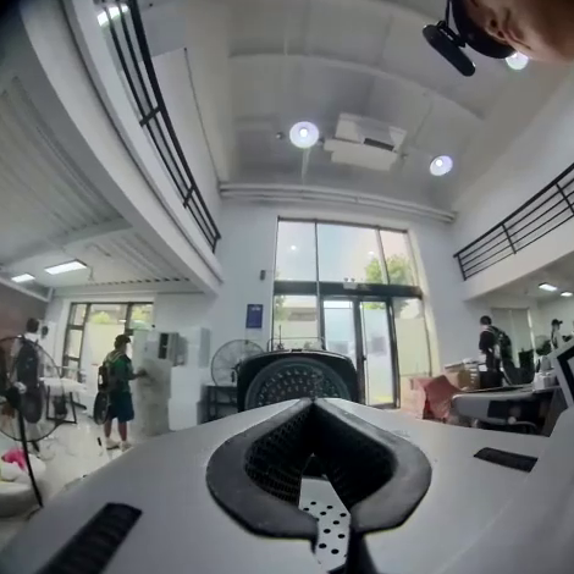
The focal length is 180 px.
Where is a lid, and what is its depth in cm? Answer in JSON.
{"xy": [296, 380], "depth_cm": 37.8}
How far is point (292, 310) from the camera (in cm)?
372.7
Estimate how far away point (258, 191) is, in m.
3.690
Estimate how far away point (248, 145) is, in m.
3.408
